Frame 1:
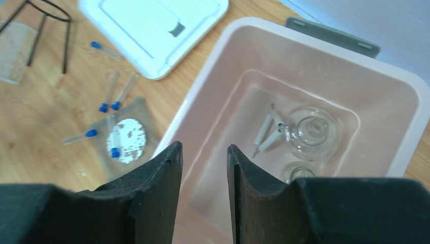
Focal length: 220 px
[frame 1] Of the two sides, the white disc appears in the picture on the left.
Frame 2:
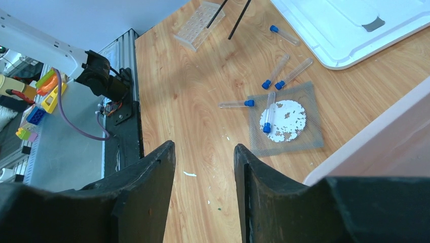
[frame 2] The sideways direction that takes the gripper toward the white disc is right.
